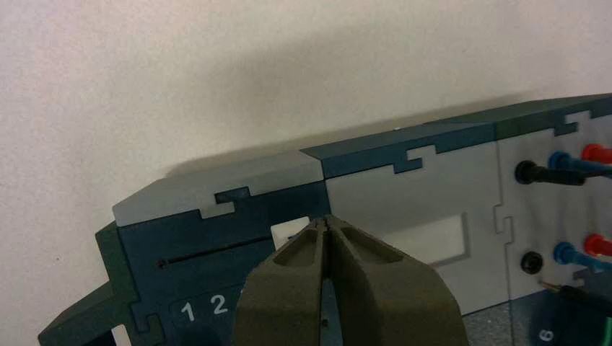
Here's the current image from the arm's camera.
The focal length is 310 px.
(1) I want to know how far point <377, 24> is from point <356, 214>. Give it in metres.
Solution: 0.156 m
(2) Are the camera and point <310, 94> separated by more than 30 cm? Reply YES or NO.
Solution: NO
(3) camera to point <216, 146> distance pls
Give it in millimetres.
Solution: 227 mm
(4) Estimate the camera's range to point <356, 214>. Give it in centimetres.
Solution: 16.2 cm
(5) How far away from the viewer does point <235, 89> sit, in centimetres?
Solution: 22.4 cm
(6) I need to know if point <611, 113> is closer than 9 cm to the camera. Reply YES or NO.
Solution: NO
